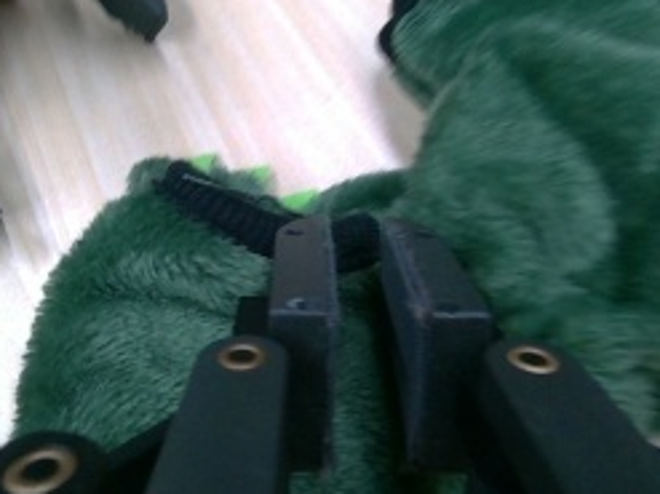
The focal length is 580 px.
I'm trying to figure out if the spot at pixel [60, 30] or the spot at pixel [388, 81] is closer to the camera. Which? Answer in a sentence.
The spot at pixel [388, 81] is closer to the camera.
What's the range from the camera to the spot at pixel [316, 30] (centimetres)? Tell me briefly.
About 19.7 cm from the camera.
how far the spot at pixel [506, 492] from the spot at pixel [228, 81]
Give it in centimetres. Tell me briefly.
About 16.1 cm, straight-line.
The spot at pixel [228, 81] further away than the spot at pixel [647, 348]? Return a boolean.
true
